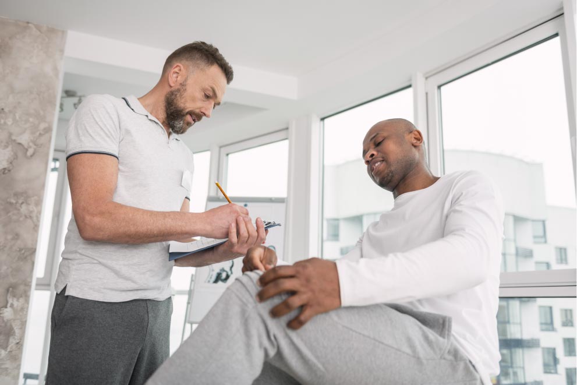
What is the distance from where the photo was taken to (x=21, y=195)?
3.10 m

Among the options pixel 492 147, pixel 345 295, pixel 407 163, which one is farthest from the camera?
pixel 492 147

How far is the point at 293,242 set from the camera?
4.34 m

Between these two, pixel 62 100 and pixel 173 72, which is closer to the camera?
pixel 173 72

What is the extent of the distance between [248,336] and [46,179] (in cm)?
287

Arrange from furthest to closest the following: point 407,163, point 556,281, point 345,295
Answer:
point 556,281 → point 407,163 → point 345,295

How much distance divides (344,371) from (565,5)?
8.69 feet

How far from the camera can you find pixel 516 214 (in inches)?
112

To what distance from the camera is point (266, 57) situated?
385 centimetres

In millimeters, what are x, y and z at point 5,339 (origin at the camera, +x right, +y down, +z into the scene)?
(-1724, 894, 2928)

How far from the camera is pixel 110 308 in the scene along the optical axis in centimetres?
133

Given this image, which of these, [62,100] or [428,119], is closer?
[428,119]

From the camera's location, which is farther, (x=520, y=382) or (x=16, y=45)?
(x=16, y=45)

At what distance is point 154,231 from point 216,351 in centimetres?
61

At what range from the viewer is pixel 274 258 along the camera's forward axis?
1069mm

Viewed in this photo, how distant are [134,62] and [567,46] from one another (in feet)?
9.49

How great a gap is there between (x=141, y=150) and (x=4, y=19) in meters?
2.67

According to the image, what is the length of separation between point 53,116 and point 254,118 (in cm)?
184

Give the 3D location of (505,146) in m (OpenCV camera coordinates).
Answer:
(1.35, -0.29, 2.98)

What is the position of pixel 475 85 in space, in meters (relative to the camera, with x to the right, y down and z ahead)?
(1.26, -0.72, 3.23)

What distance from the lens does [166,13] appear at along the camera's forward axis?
3271 millimetres

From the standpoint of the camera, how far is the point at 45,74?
3.33 metres

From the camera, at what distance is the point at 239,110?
4.58 m
